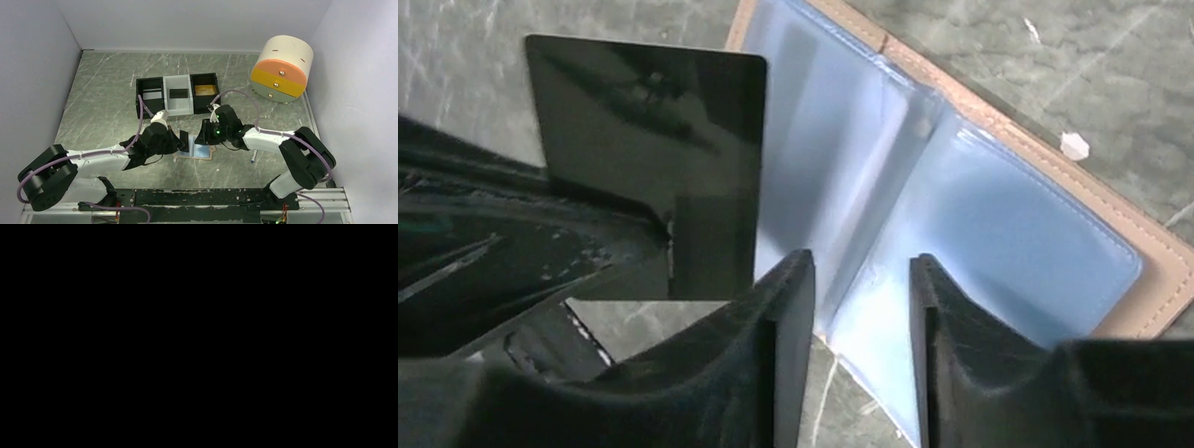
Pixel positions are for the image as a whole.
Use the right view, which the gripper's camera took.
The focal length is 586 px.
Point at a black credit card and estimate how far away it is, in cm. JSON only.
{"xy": [643, 145], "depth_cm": 14.6}
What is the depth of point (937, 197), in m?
0.164
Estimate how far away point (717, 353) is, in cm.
8.2
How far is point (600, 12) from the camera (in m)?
0.251
